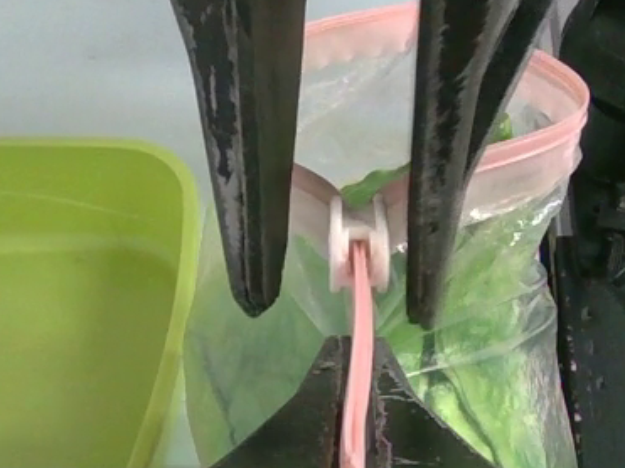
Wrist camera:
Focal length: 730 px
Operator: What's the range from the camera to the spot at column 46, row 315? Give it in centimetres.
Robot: approximately 48.8 centimetres
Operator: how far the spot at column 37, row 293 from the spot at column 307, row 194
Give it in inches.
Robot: approximately 16.1 inches
